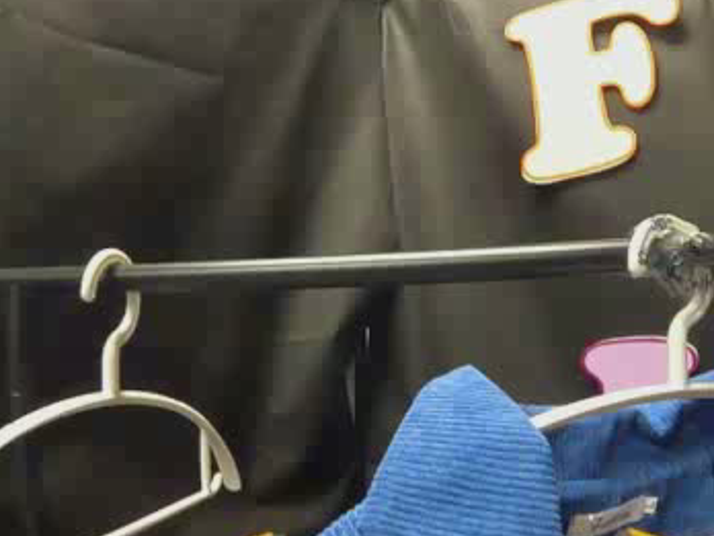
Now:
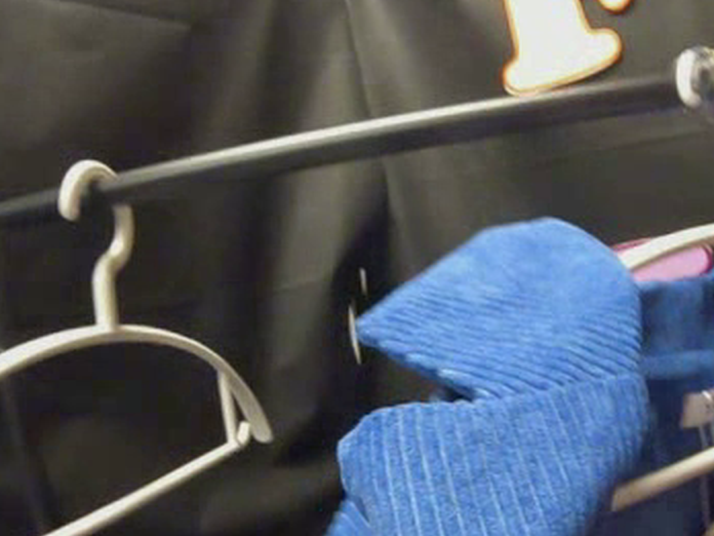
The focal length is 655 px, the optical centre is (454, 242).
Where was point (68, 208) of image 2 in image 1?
[87, 291]
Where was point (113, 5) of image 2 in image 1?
[156, 55]
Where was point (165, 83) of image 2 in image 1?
[197, 134]
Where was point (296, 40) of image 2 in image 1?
[329, 100]
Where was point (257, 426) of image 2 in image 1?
[229, 477]
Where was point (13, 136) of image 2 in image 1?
[47, 178]
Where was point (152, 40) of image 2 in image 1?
[190, 92]
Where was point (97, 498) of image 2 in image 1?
[89, 527]
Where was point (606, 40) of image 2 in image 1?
[623, 136]
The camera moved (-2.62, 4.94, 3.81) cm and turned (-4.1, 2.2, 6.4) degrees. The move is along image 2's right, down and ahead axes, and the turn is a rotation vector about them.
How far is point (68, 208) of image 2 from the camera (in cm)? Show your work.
Same point in image 1: (87, 291)
Lens distortion: too large to triangulate
Depth ≈ 26.7 cm
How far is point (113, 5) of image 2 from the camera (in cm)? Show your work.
Same point in image 1: (156, 55)
Lens distortion: too large to triangulate
Depth ≈ 67.3 cm
